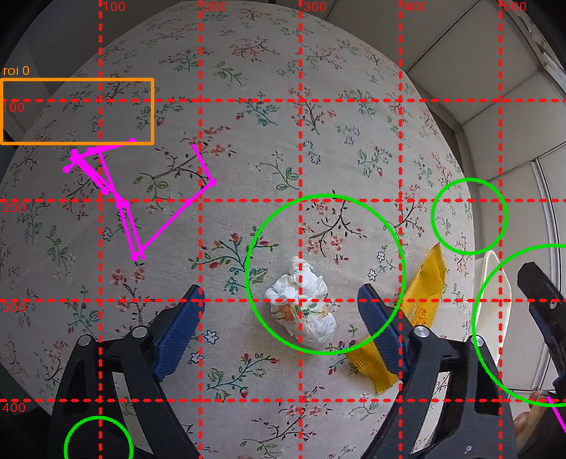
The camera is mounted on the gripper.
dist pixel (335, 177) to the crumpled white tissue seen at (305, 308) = 109 mm.
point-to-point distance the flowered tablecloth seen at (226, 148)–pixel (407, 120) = 243 mm.
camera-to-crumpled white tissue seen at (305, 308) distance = 117 mm.
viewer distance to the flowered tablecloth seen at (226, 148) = 153 mm.
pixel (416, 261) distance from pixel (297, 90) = 205 mm.
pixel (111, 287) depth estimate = 109 mm.
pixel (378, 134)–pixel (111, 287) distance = 278 mm.
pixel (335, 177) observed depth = 174 mm.
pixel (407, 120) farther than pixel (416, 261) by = 53 mm.
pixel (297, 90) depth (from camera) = 186 mm.
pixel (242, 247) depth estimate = 141 mm.
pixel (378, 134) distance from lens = 204 mm.
